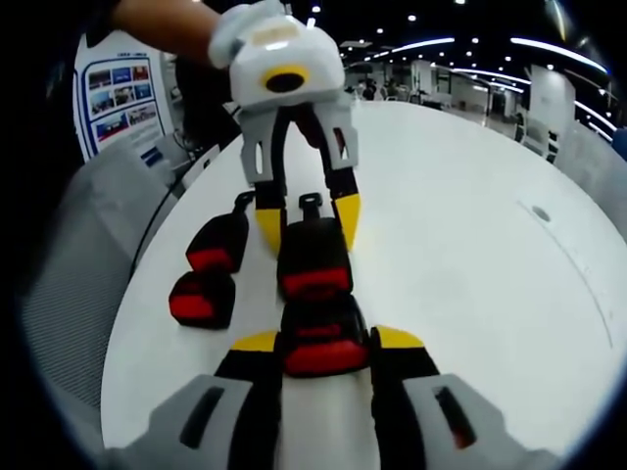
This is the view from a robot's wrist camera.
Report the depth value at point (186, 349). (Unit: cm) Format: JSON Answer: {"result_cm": 12.2}
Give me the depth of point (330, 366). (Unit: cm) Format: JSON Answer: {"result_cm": 9.6}
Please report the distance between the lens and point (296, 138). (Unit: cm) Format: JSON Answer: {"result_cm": 51.0}
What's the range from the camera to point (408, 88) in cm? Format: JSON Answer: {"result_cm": 359.8}
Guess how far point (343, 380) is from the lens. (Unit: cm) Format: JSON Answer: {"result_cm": 10.3}
